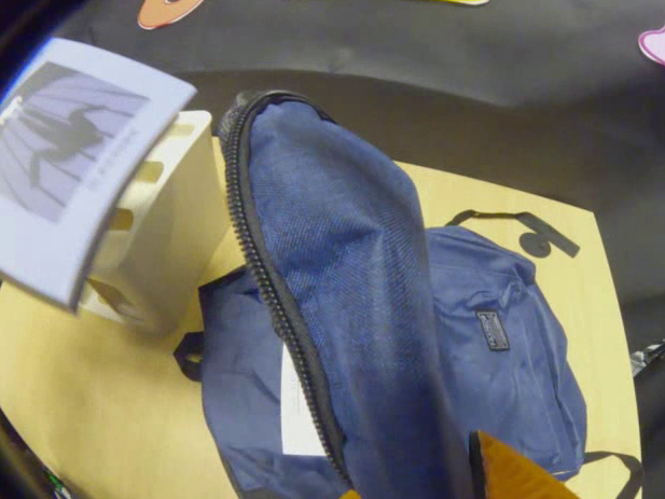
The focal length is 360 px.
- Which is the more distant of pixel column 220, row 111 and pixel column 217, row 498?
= pixel column 220, row 111
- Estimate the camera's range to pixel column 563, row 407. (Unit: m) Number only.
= 0.255
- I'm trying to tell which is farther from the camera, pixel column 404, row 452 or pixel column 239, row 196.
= pixel column 239, row 196
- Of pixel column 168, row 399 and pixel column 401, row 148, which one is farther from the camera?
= pixel column 401, row 148
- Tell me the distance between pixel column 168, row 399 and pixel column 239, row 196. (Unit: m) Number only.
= 0.372
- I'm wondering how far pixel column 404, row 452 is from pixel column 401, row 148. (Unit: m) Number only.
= 0.621
